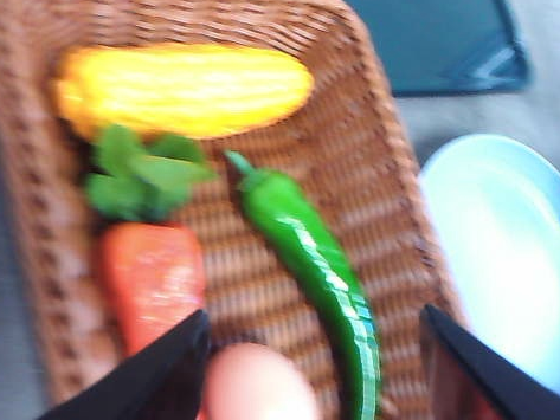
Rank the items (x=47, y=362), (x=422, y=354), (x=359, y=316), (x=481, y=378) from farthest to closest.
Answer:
(x=359, y=316) → (x=47, y=362) → (x=422, y=354) → (x=481, y=378)

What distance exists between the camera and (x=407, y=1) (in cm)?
43.5

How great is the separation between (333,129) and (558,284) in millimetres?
245

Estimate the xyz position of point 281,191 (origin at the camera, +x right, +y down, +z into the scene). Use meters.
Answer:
(0.001, -0.010, 0.275)

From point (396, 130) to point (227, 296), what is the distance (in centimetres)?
12.9

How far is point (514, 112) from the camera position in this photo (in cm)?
46.8

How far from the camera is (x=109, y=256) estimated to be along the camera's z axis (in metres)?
0.227

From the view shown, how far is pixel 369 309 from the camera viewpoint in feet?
1.018

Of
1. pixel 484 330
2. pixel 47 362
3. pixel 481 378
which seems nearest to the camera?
pixel 481 378

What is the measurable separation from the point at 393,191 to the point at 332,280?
6.3 cm

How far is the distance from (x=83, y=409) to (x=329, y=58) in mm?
268

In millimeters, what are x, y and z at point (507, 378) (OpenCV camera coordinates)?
(39, 29, 90)

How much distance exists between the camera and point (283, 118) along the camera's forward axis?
327mm

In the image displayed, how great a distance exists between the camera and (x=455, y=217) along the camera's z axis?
39.1 cm

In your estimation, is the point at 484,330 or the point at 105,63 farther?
the point at 484,330

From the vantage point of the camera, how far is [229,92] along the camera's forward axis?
0.860 ft

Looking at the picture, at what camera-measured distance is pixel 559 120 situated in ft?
1.645

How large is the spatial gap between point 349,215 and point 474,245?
13.1 centimetres

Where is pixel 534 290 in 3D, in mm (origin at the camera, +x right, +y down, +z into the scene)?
(199, 63, 411)

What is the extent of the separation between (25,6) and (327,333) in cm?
21.3

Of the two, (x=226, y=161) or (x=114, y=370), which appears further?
(x=226, y=161)

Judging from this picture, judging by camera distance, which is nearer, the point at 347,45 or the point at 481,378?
the point at 481,378

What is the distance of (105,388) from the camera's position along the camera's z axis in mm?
92
